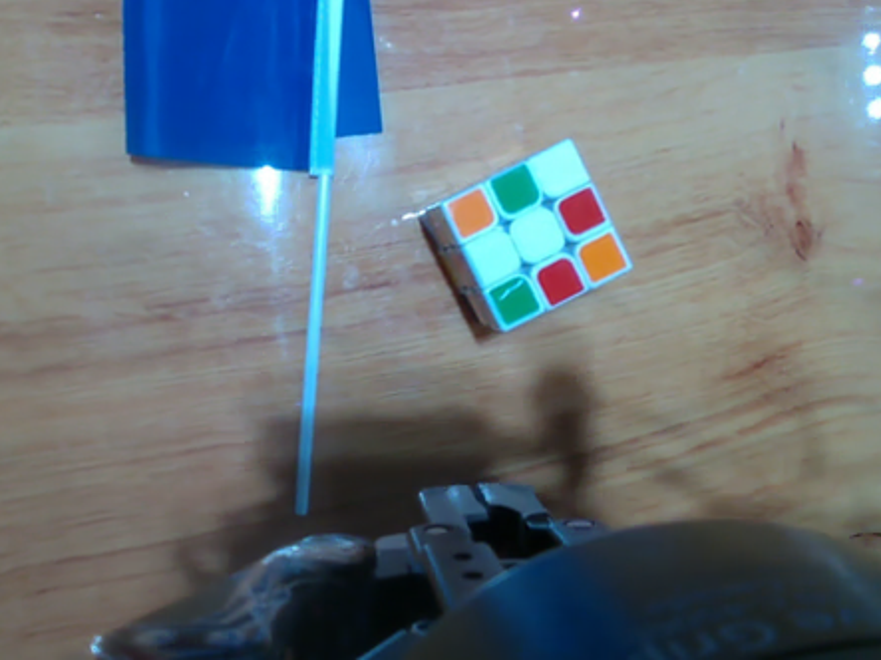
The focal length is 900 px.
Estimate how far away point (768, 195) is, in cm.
39.9
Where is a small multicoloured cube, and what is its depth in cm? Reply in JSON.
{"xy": [522, 231], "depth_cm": 33.8}
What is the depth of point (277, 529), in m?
0.396
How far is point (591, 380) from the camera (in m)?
0.399
